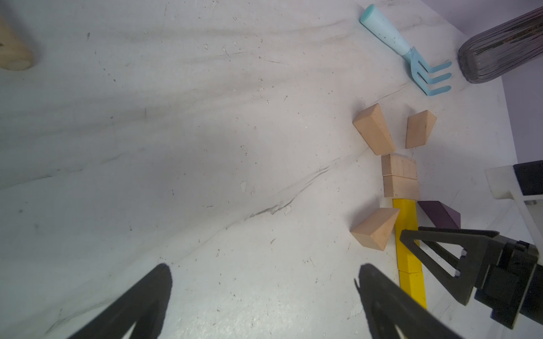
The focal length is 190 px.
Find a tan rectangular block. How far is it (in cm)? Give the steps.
Location: (400, 187)
Edge pixels: (400, 198), (402, 177)
Size in the image = √((402 - 400)² + (198 - 177)²) = 21 px
Physical size ≈ 2.9 cm
Distance from the camera = focal length × physical size / size in the image = 190 × 2.9 / 21 = 26.2 cm
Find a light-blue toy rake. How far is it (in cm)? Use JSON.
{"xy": [374, 19], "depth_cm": 30.3}
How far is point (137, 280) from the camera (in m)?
0.149
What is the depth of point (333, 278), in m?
0.221
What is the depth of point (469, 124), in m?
0.421
